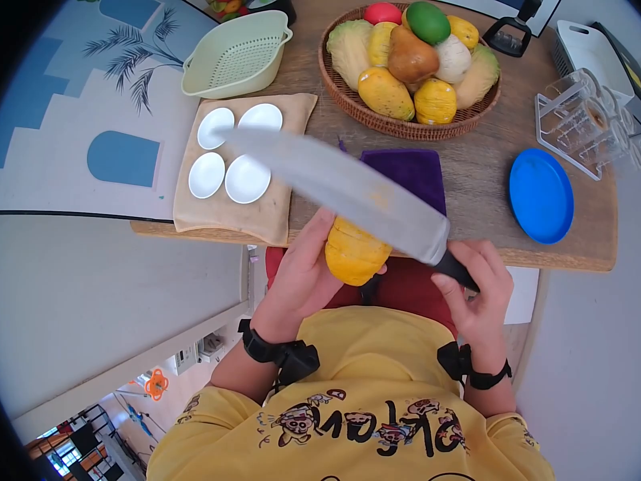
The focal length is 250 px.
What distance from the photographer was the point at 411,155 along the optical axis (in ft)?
1.164

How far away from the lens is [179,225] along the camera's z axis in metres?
0.444

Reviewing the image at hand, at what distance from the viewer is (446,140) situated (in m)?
0.361

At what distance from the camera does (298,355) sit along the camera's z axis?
9.82 inches

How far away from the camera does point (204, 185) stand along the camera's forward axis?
41.3 cm

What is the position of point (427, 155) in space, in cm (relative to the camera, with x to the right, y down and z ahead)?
(16.7, -13.8, 34.9)

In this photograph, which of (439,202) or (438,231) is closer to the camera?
(438,231)

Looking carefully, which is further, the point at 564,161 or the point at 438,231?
the point at 564,161

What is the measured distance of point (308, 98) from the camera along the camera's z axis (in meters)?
0.388

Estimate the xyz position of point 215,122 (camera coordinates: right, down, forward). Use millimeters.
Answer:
(-208, -229, 410)

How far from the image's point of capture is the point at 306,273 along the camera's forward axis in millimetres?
222

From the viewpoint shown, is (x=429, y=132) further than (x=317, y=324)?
No

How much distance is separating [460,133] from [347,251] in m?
0.325

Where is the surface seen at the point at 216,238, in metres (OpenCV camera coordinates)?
(-0.200, -0.006, 0.445)

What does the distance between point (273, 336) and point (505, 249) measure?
39.8cm

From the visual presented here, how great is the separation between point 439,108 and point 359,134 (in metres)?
0.144

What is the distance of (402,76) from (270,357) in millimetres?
396

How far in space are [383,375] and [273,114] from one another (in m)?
0.437

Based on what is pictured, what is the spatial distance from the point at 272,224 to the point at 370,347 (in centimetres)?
24.5

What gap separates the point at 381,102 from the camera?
0.302 metres

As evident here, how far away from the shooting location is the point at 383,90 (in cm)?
28.7
